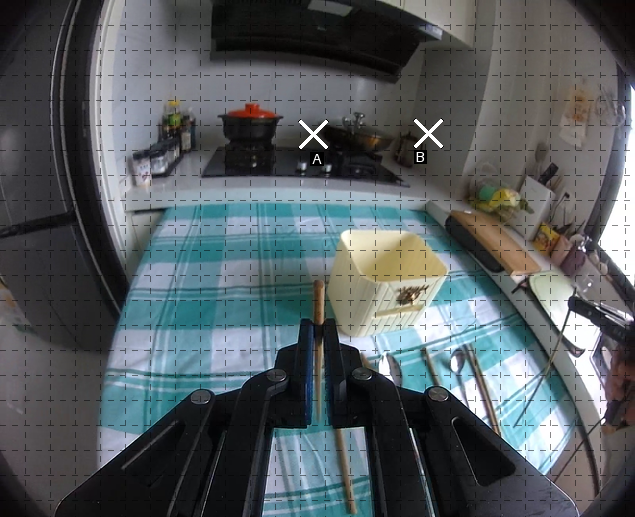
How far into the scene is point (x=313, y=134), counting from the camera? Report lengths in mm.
1121
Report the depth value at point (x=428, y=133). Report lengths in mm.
1037
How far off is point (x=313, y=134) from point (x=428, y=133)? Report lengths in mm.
598
